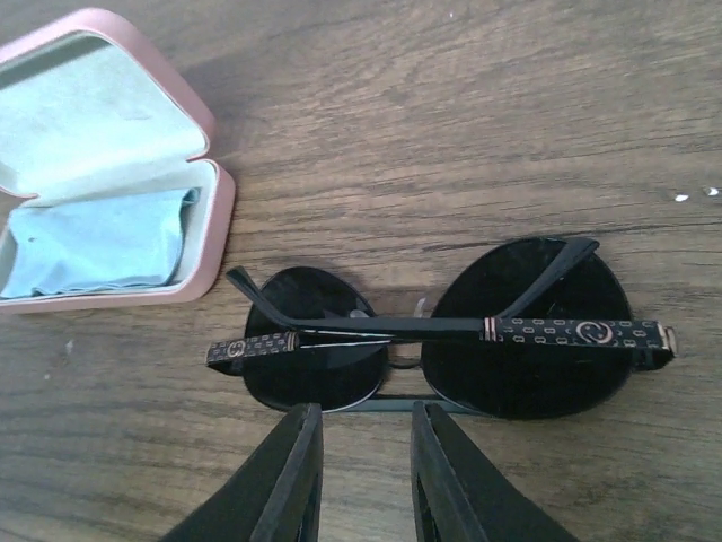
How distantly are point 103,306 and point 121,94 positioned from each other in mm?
101

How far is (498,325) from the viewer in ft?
0.390

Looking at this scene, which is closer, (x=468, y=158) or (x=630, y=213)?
(x=630, y=213)

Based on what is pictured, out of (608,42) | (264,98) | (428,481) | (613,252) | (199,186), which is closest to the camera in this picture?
(428,481)

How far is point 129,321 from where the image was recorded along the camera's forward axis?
214 mm

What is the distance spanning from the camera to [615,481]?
116 millimetres

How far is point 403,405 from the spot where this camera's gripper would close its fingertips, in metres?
0.054

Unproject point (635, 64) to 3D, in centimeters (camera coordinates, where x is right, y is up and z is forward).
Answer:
(10.0, 7.4, 15.7)

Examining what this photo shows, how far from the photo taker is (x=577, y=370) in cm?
12.4

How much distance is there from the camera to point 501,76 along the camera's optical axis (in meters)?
0.178

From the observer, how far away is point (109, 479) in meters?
0.184

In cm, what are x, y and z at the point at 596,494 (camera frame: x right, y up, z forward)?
(6.4, -6.0, 11.7)

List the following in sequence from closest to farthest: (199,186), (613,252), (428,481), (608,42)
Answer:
1. (428,481)
2. (613,252)
3. (608,42)
4. (199,186)

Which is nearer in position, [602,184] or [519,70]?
[602,184]

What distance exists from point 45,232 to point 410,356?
222 mm

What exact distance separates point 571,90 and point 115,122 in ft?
0.673

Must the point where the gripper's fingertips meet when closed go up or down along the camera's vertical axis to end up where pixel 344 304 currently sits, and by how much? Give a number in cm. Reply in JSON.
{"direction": "up", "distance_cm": 2.2}

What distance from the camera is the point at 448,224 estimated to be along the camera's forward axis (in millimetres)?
164

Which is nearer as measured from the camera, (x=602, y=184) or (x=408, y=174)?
(x=602, y=184)

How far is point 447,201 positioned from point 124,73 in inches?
5.76

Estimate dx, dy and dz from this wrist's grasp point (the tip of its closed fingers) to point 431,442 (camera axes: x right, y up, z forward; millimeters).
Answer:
(11, 4, -18)

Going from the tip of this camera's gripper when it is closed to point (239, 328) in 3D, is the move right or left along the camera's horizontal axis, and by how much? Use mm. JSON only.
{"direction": "left", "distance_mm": 52}

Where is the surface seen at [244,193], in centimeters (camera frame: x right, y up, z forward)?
(-5.6, 3.8, 21.4)

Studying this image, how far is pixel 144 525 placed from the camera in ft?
0.556

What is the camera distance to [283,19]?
0.253m

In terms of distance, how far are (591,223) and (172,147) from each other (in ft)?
0.619

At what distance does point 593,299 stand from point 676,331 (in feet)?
0.076
